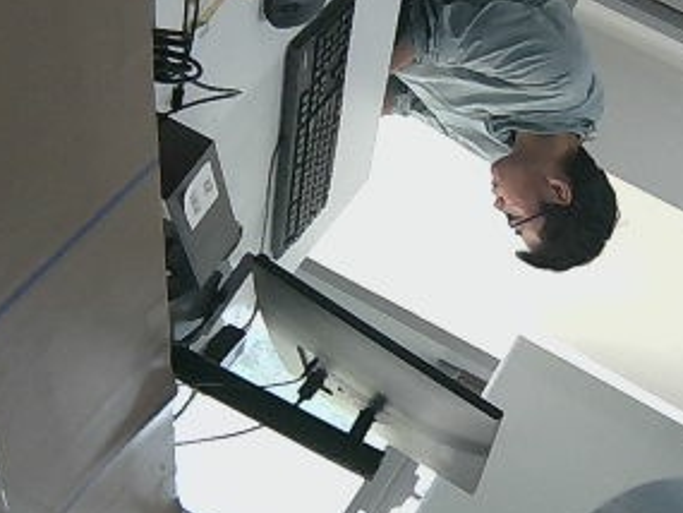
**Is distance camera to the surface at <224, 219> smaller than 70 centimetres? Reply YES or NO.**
NO.

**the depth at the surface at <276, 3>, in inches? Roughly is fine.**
Approximately 46 inches.

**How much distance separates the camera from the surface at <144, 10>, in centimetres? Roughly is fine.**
Approximately 77 centimetres.

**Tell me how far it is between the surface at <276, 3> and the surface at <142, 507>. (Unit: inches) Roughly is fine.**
Approximately 22 inches.

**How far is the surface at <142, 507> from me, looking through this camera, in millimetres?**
Approximately 1262 millimetres.

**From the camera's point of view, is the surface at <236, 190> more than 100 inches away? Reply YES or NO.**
NO.

